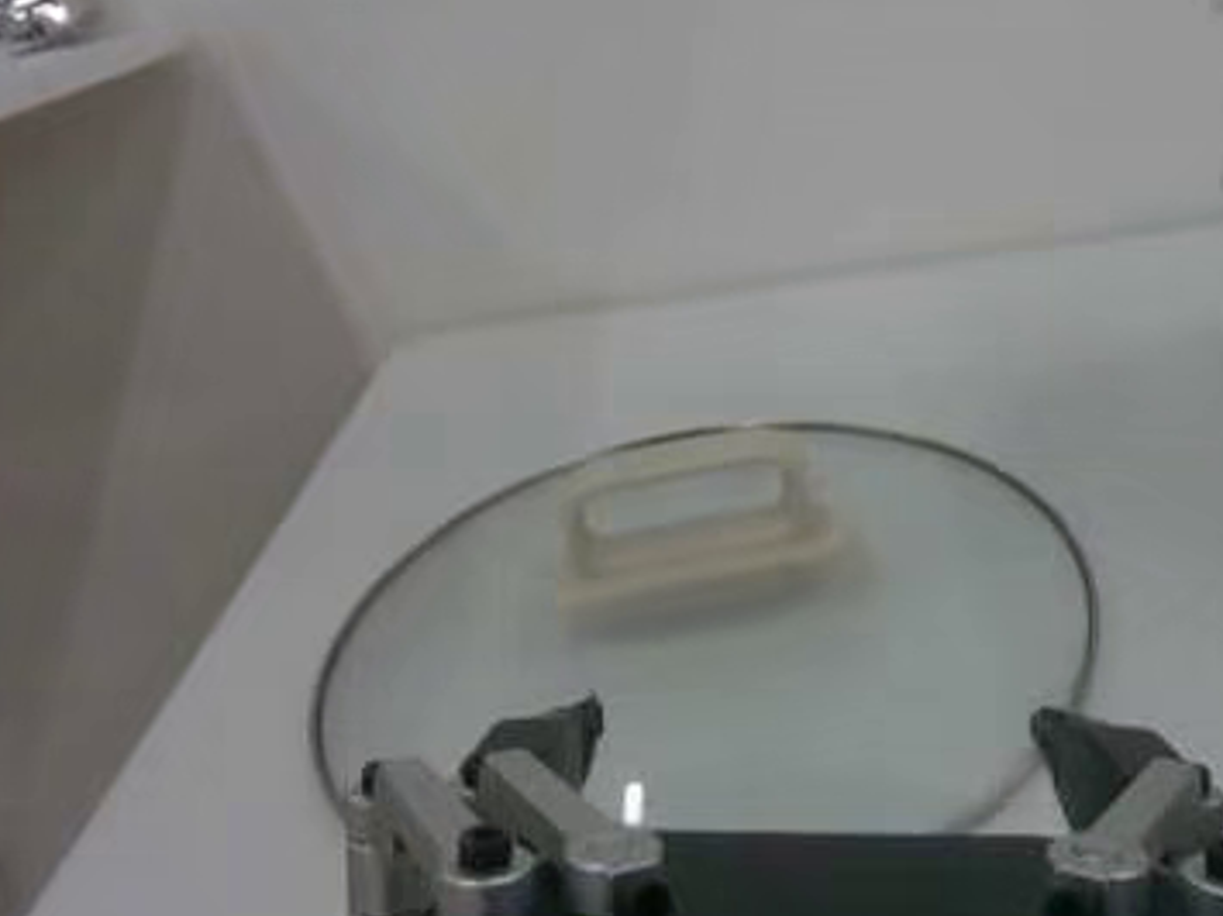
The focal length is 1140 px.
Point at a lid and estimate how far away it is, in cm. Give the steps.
Pixel: (804, 587)
Opposite edges: (350, 620), (1094, 632)
Apparent span = √((1094 - 350)² + (632 - 620)²) = 744 px
True span ≈ 28.1 cm
Distance from the camera = focal length × true span / apparent span = 1140 × 28.1 / 744 = 43.1 cm
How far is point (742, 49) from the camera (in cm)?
65.7
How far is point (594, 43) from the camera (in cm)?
65.3
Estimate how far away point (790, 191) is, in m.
0.697
